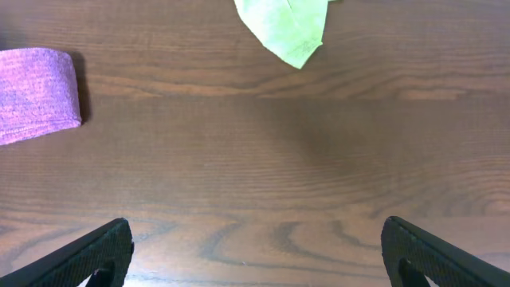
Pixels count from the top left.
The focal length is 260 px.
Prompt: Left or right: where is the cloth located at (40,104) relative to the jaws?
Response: left

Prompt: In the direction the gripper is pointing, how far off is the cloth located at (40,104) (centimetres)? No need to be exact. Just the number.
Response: 24

